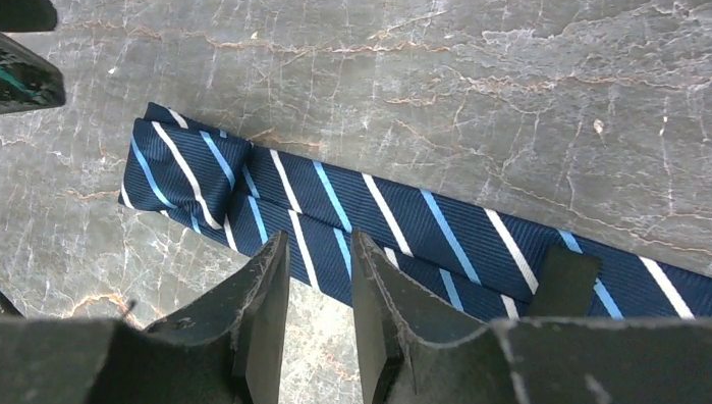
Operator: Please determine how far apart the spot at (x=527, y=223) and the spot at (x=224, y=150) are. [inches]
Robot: Somewhere around 5.3 in.
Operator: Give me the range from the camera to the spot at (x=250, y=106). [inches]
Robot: It's roughly 8.8 in from the lens.
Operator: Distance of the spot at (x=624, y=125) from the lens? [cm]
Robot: Depth: 16.7 cm.
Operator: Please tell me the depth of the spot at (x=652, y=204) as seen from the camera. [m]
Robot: About 0.160 m.
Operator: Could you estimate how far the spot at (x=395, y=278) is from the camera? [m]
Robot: 0.104 m.
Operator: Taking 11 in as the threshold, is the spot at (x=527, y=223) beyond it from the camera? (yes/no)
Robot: no
